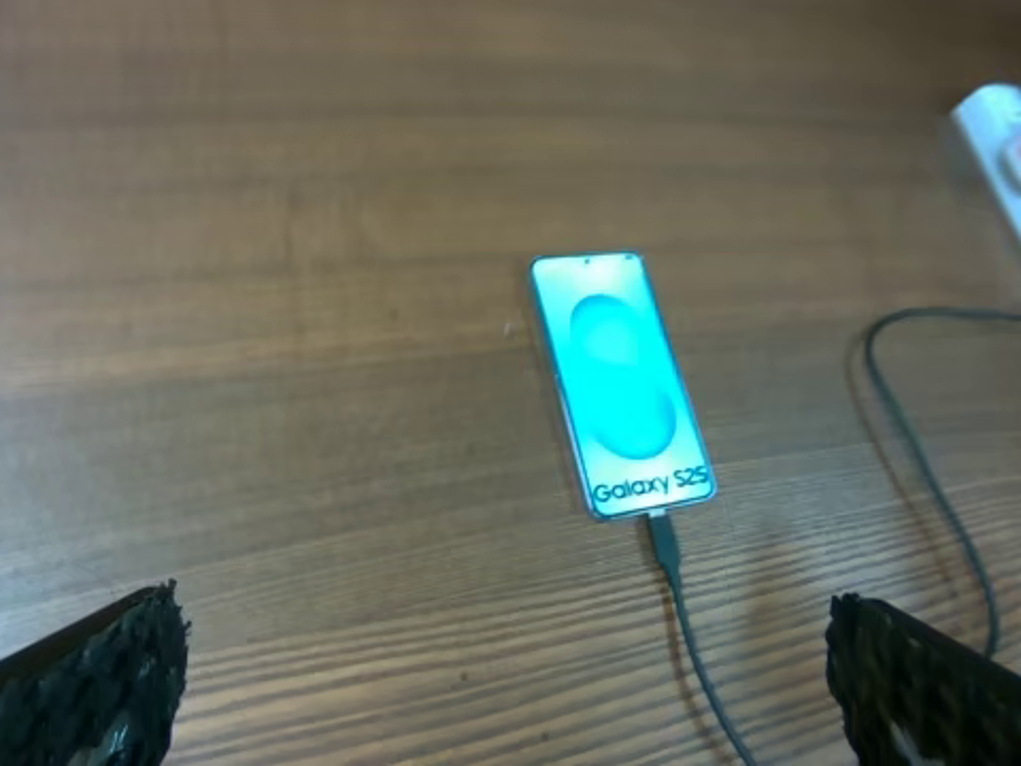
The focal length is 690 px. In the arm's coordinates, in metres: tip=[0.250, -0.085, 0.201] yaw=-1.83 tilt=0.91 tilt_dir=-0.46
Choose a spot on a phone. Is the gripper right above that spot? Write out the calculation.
Phone: at (643, 467)
Spot straight below the gripper: (382, 676)
Offset right in the image ≈ 0.120 m
Offset up in the image ≈ 0.099 m
Image right, in the arm's axes = (cos(yaw), sin(yaw)) = (cos(-1.83), sin(-1.83)) = (-0.256, -0.967)
Image up, in the arm's axes = (-sin(yaw), cos(yaw)) = (0.967, -0.256)
Move = offset right · image right + offset up · image up = 0.120 · (-0.256, -0.967) + 0.099 · (0.967, -0.256) = (0.065, -0.141) m
Target = tip + move = (0.250, -0.085) + (0.065, -0.141) = (0.315, -0.226) m
Length of the move = √(0.065² + (-0.141)²) = 0.155 m
Lined up (within 0.02 m)? 0.155 ≥ 0.02, so no
